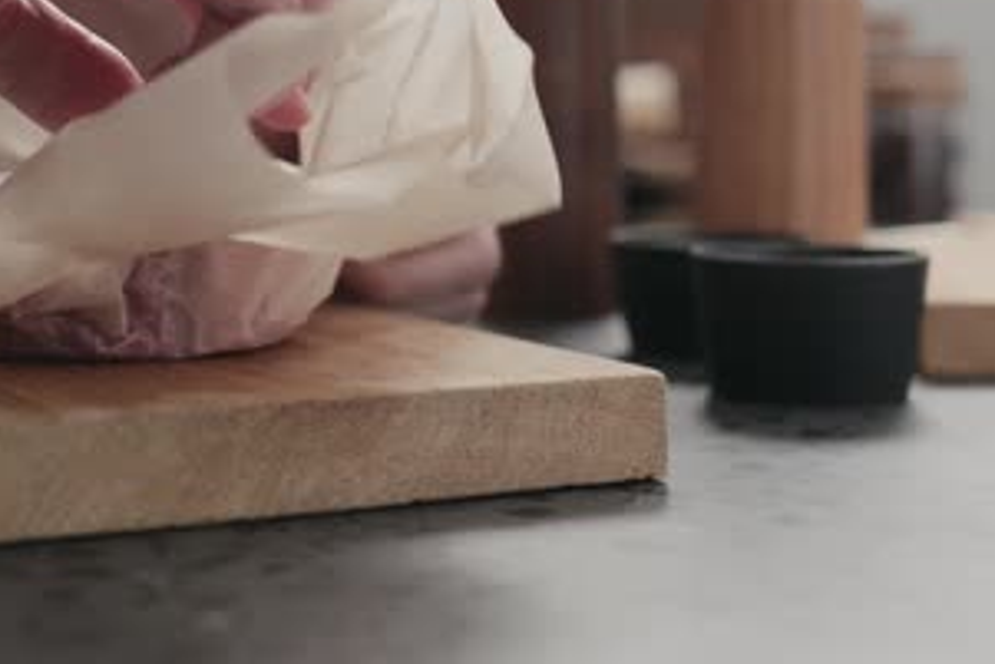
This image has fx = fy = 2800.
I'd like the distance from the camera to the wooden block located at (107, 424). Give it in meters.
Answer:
Around 0.685 m.
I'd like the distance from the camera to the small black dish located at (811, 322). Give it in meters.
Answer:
Around 0.847 m.
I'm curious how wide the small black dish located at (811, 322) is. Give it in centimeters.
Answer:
Around 6.6 cm.
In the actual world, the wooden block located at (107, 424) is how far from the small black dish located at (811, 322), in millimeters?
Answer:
Around 254 mm.
